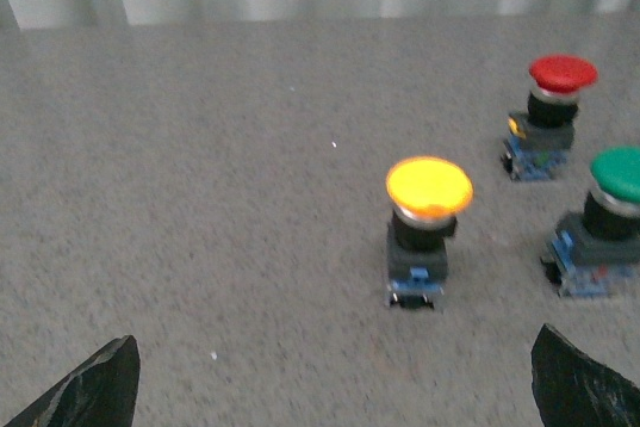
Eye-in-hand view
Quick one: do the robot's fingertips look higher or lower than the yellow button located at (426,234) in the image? lower
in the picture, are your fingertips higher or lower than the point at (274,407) higher
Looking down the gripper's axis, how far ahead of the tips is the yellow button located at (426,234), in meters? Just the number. 0.118
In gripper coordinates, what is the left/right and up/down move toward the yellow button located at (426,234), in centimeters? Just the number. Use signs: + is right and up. (5.7, -4.0)
